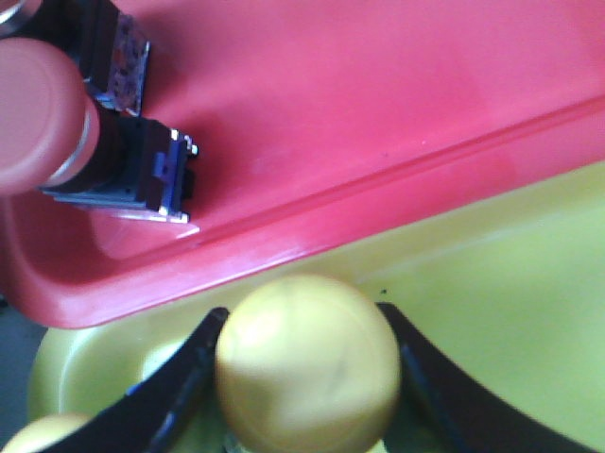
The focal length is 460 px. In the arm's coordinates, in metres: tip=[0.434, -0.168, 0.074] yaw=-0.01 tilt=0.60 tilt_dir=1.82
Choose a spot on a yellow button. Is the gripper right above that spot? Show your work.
Yellow button: pixel (307, 373)
Going straight down, the gripper lands at: (311, 343)
Error right in the image ≈ 0.004 m
Error up in the image ≈ -0.005 m
Image right, in the arm's axes = (cos(yaw), sin(yaw)) = (cos(-0.01), sin(-0.01)) = (1.000, -0.010)
Image up, in the arm's axes = (-sin(yaw), cos(yaw)) = (0.010, 1.000)
Move = error right × image right + error up × image up = 0.004 × (1.000, -0.010) + (-0.005) × (0.010, 1.000) = (0.004, -0.005) m
New position = tip + move = (0.434, -0.168) + (0.004, -0.005) = (0.438, -0.173) m
Distance to move = √(0.004² + (-0.005)²) = 0.006 m
Lined up (within 0.02 m)? 0.006 < 0.02, so yes
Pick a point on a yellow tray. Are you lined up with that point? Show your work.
Yellow tray: pixel (492, 282)
Going straight down, the gripper lands at: (311, 343)
Error right in the image ≈ 0.056 m
Error up in the image ≈ 0.017 m
Image right, in the arm's axes = (cos(yaw), sin(yaw)) = (cos(-0.01), sin(-0.01)) = (1.000, -0.010)
Image up, in the arm's axes = (-sin(yaw), cos(yaw)) = (0.010, 1.000)
Move = error right × image right + error up × image up = 0.056 × (1.000, -0.010) + 0.017 × (0.010, 1.000) = (0.056, 0.016) m
New position = tip + move = (0.434, -0.168) + (0.056, 0.016) = (0.490, -0.152) m
Distance to move = √(0.056² + 0.016²) = 0.058 m
Lined up (within 0.02 m)? 0.058 ≥ 0.02, so no
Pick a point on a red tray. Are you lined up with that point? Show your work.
Red tray: pixel (377, 104)
Going straight down, the gripper lands at: (311, 343)
Error right in the image ≈ 0.019 m
Error up in the image ≈ 0.086 m
Image right, in the arm's axes = (cos(yaw), sin(yaw)) = (cos(-0.01), sin(-0.01)) = (1.000, -0.010)
Image up, in the arm's axes = (-sin(yaw), cos(yaw)) = (0.010, 1.000)
Move = error right × image right + error up × image up = 0.019 × (1.000, -0.010) + 0.086 × (0.010, 1.000) = (0.020, 0.086) m
New position = tip + move = (0.434, -0.168) + (0.020, 0.086) = (0.454, -0.082) m
Distance to move = √(0.020² + 0.086²) = 0.088 m
Lined up (within 0.02 m)? 0.088 ≥ 0.02, so no
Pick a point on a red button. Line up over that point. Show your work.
Red button: pixel (38, 117)
Going straight down, the gripper lands at: (311, 343)
Error right in the image ≈ -0.059 m
Error up in the image ≈ 0.053 m
Image right, in the arm's axes = (cos(yaw), sin(yaw)) = (cos(-0.01), sin(-0.01)) = (1.000, -0.010)
Image up, in the arm's axes = (-sin(yaw), cos(yaw)) = (0.010, 1.000)
Move = error right × image right + error up × image up = -0.059 × (1.000, -0.010) + 0.053 × (0.010, 1.000) = (-0.058, 0.054) m
New position = tip + move = (0.434, -0.168) + (-0.058, 0.054) = (0.376, -0.114) m
Distance to move = √((-0.058)² + 0.054²) = 0.079 m
Lined up before the move (within 0.02 m)? 0.079 ≥ 0.02, so no
